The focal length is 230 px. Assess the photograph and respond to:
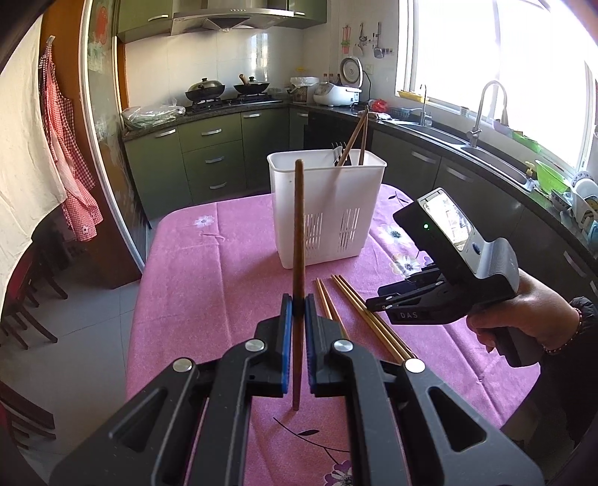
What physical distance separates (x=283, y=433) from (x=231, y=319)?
15.3 cm

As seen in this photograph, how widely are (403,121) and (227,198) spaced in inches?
56.65

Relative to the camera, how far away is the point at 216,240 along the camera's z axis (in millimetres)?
389

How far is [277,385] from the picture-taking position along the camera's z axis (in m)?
0.07

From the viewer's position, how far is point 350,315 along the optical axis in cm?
27.8

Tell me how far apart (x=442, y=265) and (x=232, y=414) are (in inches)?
6.87

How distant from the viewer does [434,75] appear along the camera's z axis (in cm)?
105.0

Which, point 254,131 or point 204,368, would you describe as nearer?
point 204,368

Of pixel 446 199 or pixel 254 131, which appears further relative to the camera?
pixel 254 131

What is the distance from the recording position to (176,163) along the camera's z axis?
1414 mm

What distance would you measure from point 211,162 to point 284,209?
154.1 cm

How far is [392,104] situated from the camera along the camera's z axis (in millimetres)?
1343

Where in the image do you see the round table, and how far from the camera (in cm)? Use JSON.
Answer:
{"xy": [209, 269], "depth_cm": 33.5}

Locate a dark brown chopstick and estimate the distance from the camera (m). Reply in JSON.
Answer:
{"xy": [299, 239], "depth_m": 0.119}

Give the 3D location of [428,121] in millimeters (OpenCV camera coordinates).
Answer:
(818, -766, 1106)

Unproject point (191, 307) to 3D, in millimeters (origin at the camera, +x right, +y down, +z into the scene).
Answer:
(-142, 84, 281)

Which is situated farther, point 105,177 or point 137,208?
point 137,208

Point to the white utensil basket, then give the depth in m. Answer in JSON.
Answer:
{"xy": [325, 209], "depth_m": 0.279}

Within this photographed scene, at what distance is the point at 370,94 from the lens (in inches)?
57.23

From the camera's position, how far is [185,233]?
404mm

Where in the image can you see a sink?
(486,150)
